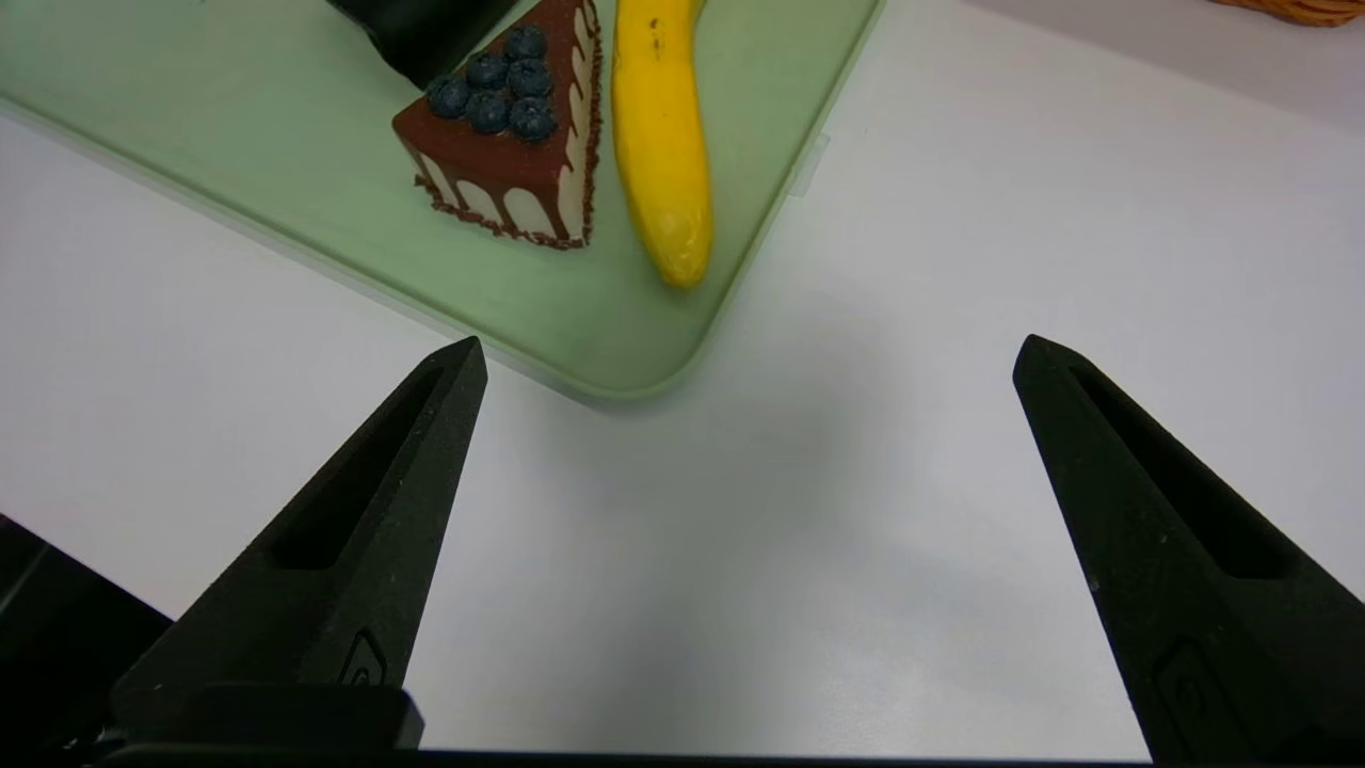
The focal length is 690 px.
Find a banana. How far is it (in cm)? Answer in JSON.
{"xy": [656, 113], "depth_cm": 24.7}
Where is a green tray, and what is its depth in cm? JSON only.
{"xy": [239, 92], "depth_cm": 30.7}
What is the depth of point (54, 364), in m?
0.282
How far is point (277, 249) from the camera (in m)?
0.287
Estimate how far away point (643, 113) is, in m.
0.248
